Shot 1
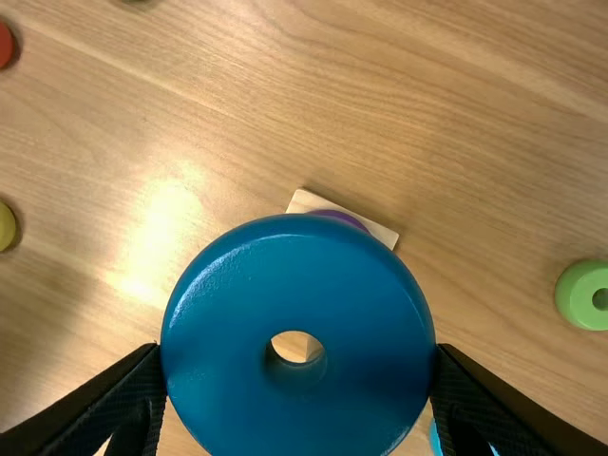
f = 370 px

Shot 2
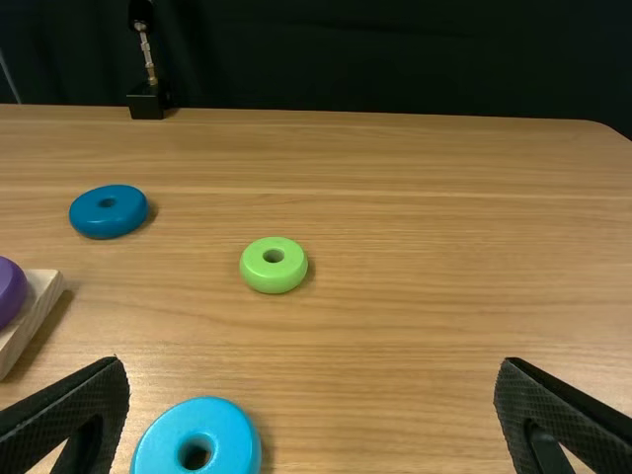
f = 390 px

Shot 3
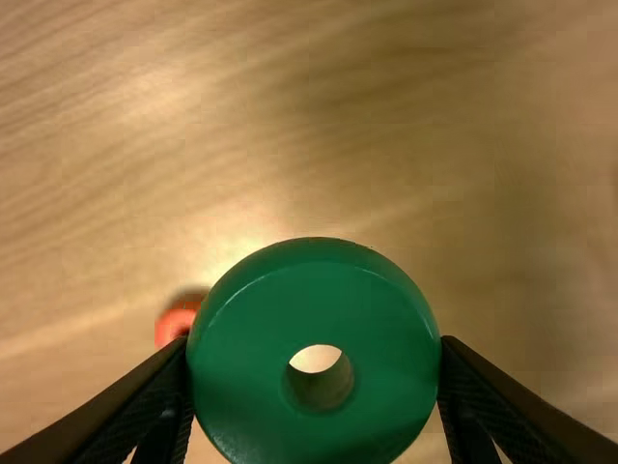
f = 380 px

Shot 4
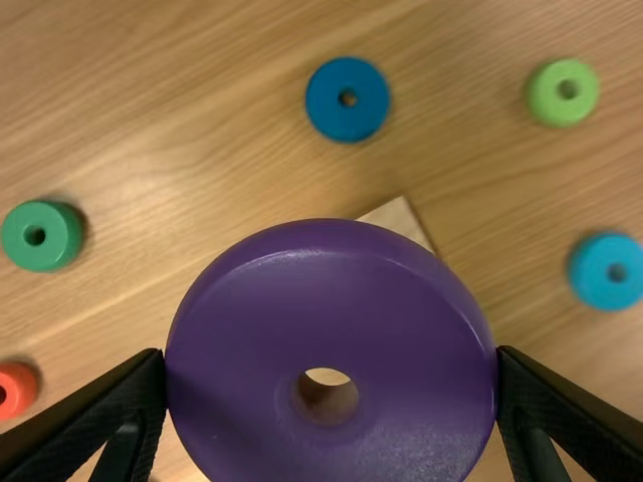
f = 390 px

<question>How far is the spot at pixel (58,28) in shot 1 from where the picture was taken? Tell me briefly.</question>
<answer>Estimated at 28.3 centimetres.</answer>
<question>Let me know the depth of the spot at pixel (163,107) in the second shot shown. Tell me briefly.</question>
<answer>Approximately 55.7 centimetres.</answer>
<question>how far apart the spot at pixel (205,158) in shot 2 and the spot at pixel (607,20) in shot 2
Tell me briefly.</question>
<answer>Estimated: 65.7 centimetres.</answer>
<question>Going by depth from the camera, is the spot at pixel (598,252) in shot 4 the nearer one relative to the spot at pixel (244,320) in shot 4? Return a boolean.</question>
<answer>False</answer>
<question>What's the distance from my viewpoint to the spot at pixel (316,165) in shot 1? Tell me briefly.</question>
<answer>Maybe 28.7 centimetres.</answer>
